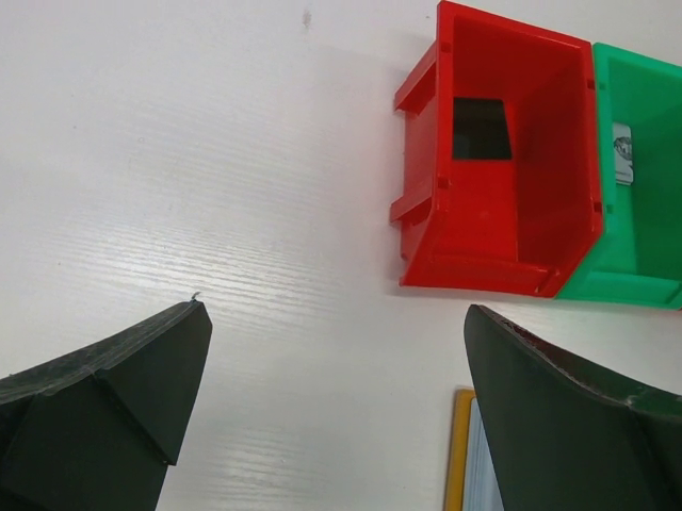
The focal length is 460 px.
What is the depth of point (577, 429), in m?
0.07
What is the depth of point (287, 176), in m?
0.33
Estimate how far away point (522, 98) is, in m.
0.38
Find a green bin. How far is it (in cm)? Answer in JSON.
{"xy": [667, 244], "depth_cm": 37.2}
